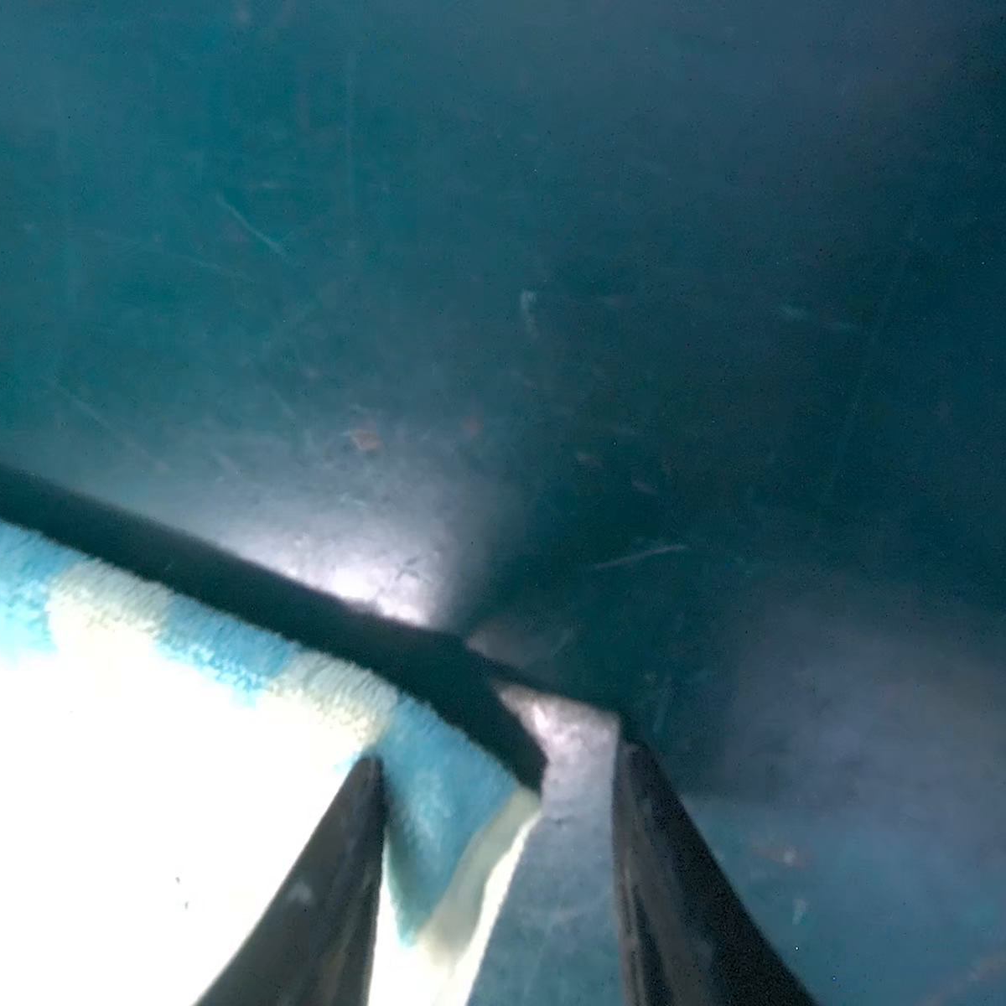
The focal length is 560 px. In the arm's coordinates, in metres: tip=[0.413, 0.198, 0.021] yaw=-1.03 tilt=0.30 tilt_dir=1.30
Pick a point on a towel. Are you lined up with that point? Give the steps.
Towel: at (3, 770)
Where the gripper would land: (467, 791)
Gap right in the picture: about -0.099 m
Gap up in the picture: about -0.013 m (measured parallel to the ground, though from here the point appears above the landing spot)
Picture right, in the arm's axes = (cos(yaw), sin(yaw)) = (cos(-1.03), sin(-1.03)) = (0.515, -0.857)
Picture up, in the arm's axes = (-sin(yaw), cos(yaw)) = (0.857, 0.515)
Move = gap right * picture right + gap up * picture up = -0.099 * (0.515, -0.857) + (-0.013) * (0.857, 0.515) = (-0.062, 0.078) m
Target = tip + move = (0.413, 0.198) + (-0.062, 0.078) = (0.351, 0.276) m
Length of the move = sqrt((-0.062)^2 + 0.078^2) = 0.100 m
Lined up (within 0.02 m)? 0.100 >= 0.02, so no
